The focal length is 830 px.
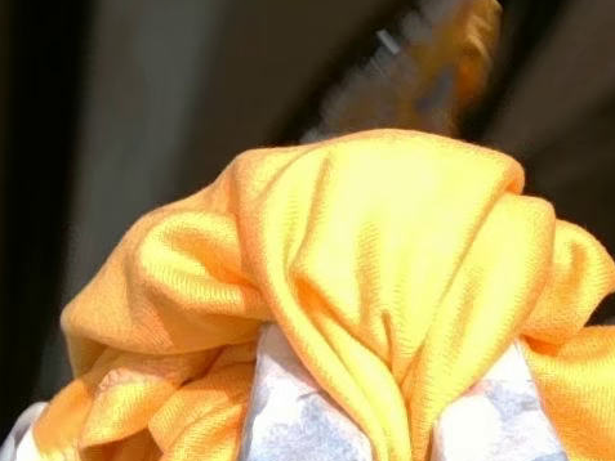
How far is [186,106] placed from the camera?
323 mm

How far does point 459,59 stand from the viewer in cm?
29.3

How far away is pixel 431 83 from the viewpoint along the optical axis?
29.9 cm

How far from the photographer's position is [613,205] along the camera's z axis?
1.111 ft

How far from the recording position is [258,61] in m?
0.30

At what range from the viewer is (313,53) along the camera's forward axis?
29.5 centimetres

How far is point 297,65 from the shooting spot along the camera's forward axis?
11.78 inches
